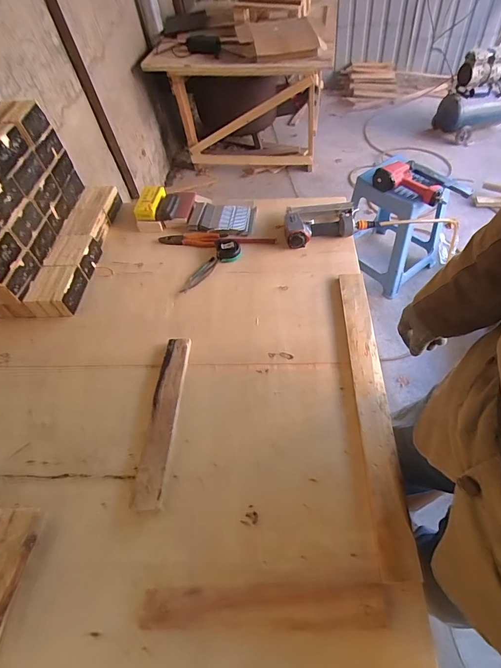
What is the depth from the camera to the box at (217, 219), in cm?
104.9
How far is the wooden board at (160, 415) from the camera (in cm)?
69.4
